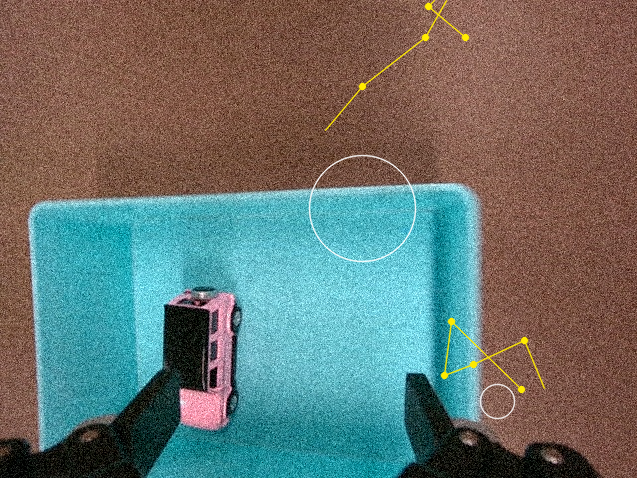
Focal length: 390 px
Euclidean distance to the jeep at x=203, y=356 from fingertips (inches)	6
